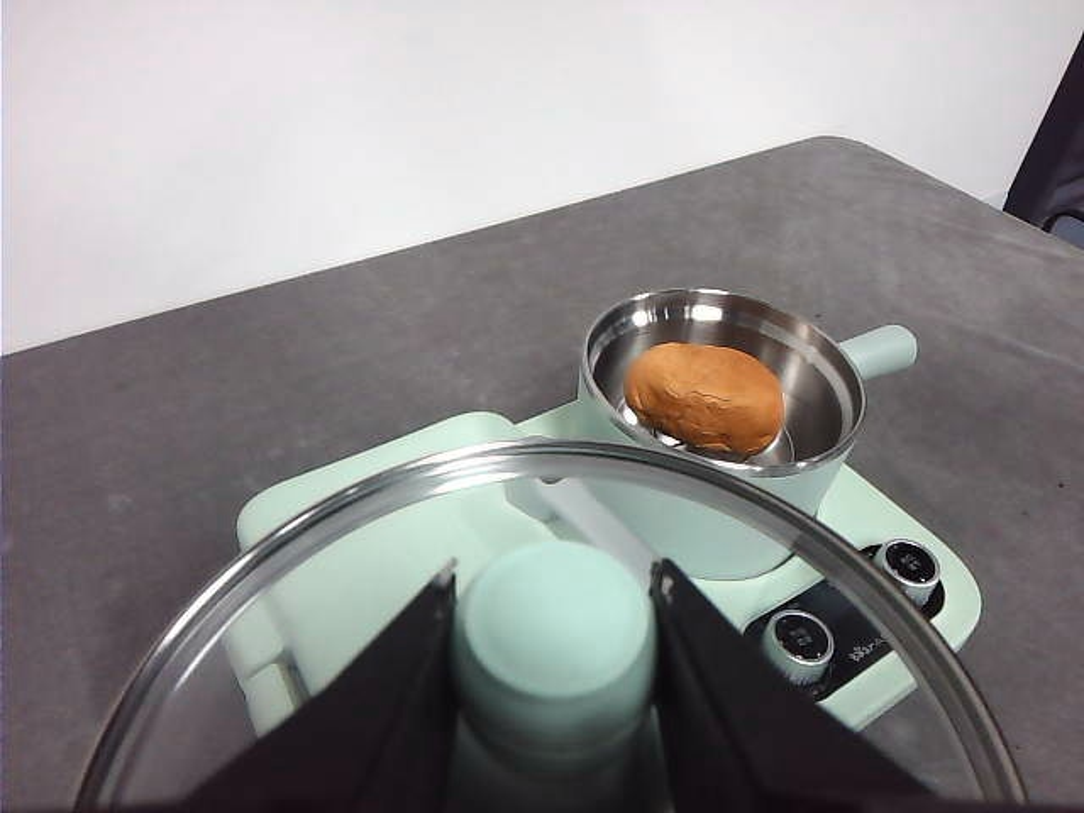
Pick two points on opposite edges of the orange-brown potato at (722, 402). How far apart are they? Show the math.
Real span ~ 8.8 cm
Edges: (624, 392), (785, 410)
Span in the image = sqrt((785 - 624)**2 + (410 - 392)**2) = 162 px
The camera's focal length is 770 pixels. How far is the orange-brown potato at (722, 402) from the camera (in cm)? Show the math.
Distance = focal length * real span / span in the image = 770 * 8.8 / 162 = 41.8 cm
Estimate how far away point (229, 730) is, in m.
0.29
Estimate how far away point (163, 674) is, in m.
0.14
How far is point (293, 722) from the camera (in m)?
0.08
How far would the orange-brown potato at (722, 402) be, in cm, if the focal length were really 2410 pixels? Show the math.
Distance = focal length * real span / span in the image = 2410 * 8.8 / 162 = 130.9 cm
